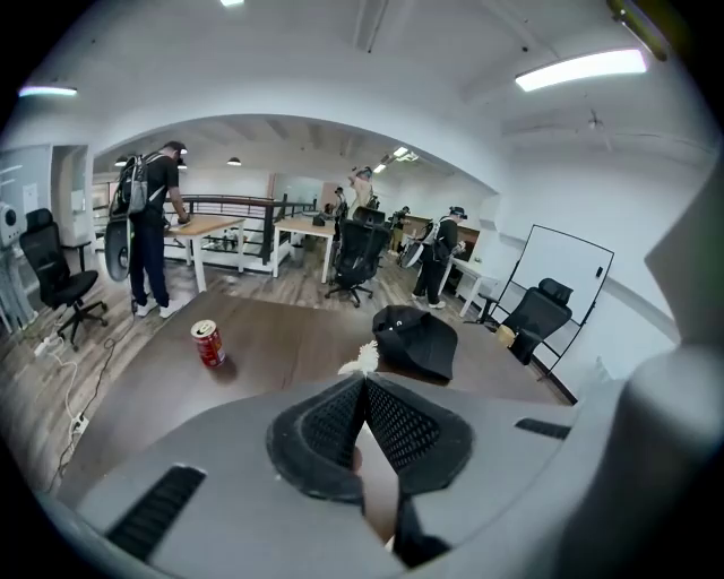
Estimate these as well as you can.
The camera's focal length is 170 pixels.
For my depth test, please say which of the red can near [207, 344] and the black cap near [416, 339] is the farther object.
Answer:
The black cap
In three-dimensional space, how far apart are the red can near [207, 344] and the black cap near [416, 339]?
Answer:
48.6 centimeters
What distance separates the surface at [279, 314] from the camera?
Answer:
47.3 centimeters
In this image, which is closer: the surface at [333, 281] or the surface at [220, 388]?
Answer:
The surface at [220, 388]
Please report the distance between the lens and the surface at [419, 304].
Answer:
249.1 centimeters
